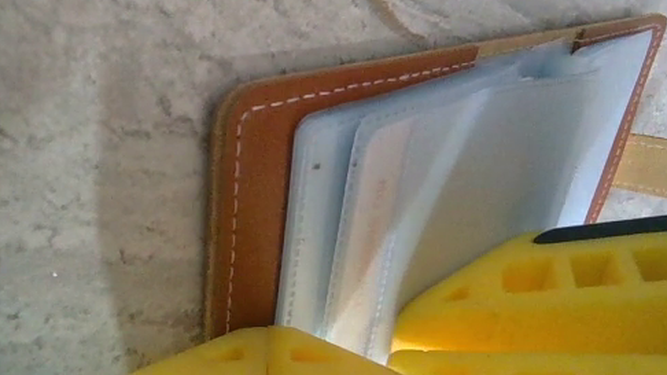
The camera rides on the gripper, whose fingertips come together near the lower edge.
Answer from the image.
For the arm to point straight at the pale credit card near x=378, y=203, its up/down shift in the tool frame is 0.022 metres up.
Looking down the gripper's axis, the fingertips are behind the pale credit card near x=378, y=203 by 0.015 metres.
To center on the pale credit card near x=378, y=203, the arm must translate right.
